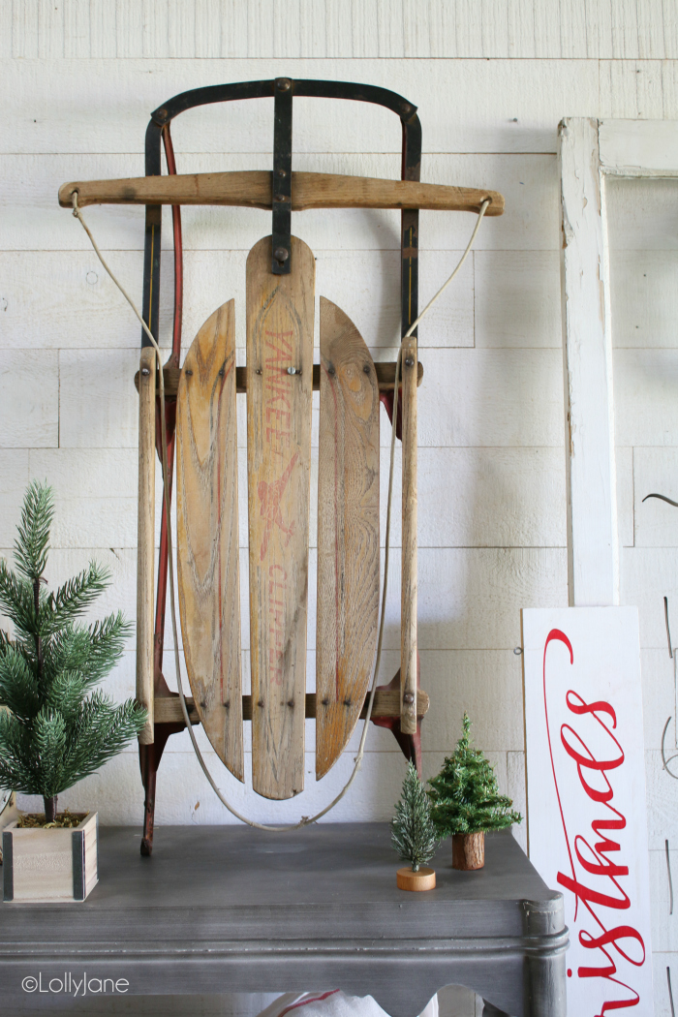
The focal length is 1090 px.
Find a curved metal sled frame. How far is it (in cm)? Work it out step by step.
Location: (151, 317)
Endpoints: (145, 853), (286, 78)
Apparent size = sqrt((286 - 145)^2 + (853 - 78)^2) = 788 px
Physical size: about 104.3 cm
Depth = focal length * physical size / apparent size = 1090 * 104.3 / 788 = 144.3 cm
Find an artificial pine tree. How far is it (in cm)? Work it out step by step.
Location: (469, 794)
Endpoints: (465, 713), (477, 833)
Apparent size = sqrt((477 - 465)^2 + (833 - 713)^2) = 121 px
Physical size: about 14.4 cm
Depth = focal length * physical size / apparent size = 1090 * 14.4 / 121 = 129.7 cm
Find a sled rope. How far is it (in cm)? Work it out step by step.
Location: (169, 542)
Endpoints: (73, 197), (281, 832)
Apparent size = sqrt((281 - 73)^2 + (832 - 197)^2) = 668 px
Physical size: about 82.3 cm
Depth = focal length * physical size / apparent size = 1090 * 82.3 / 668 = 134.3 cm
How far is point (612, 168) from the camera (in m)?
1.53
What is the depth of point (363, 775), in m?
1.52
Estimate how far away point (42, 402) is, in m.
1.56
